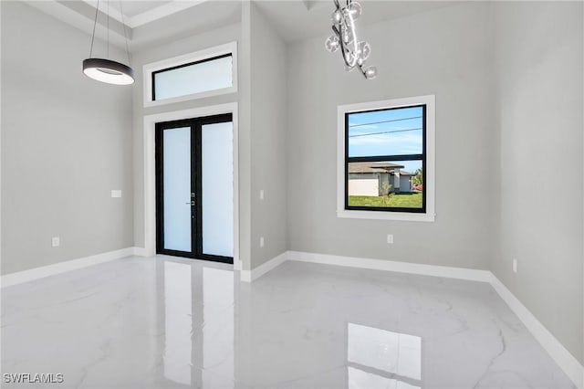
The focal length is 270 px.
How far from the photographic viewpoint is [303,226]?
4.36 metres

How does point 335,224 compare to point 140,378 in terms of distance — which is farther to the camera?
point 335,224

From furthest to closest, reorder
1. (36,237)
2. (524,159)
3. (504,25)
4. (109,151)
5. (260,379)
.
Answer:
(109,151) → (36,237) → (504,25) → (524,159) → (260,379)

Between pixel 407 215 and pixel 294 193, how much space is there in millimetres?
1701

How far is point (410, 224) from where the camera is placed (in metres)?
3.75

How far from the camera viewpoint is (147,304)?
280 cm

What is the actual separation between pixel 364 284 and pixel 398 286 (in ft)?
1.29

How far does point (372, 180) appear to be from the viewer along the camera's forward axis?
4.00m

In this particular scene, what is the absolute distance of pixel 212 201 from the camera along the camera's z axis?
4414 millimetres

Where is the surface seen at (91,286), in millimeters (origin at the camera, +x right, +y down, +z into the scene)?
(-2418, 1107, 3312)

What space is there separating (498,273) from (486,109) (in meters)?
1.93

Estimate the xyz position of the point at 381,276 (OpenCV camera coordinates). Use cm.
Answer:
(120, 109, 366)

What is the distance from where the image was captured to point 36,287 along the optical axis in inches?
130

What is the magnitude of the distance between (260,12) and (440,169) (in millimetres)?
3137

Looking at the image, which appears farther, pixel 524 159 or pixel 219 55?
pixel 219 55

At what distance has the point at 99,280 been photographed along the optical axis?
3504 millimetres

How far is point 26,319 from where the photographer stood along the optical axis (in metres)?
2.48

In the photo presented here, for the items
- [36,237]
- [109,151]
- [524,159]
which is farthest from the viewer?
[109,151]

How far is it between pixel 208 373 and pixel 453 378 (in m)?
1.55

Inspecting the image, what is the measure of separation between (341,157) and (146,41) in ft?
11.9

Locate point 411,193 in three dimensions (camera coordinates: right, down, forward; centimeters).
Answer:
(165, -2, 378)

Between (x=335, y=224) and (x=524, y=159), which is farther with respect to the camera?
(x=335, y=224)

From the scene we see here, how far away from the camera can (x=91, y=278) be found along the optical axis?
3.61 metres
